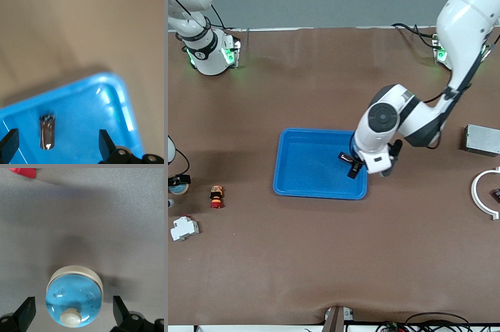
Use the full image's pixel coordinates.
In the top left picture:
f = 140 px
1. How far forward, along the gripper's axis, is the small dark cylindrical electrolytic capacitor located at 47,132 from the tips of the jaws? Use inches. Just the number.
2.8
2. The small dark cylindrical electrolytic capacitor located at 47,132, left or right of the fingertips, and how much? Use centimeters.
2.5 left
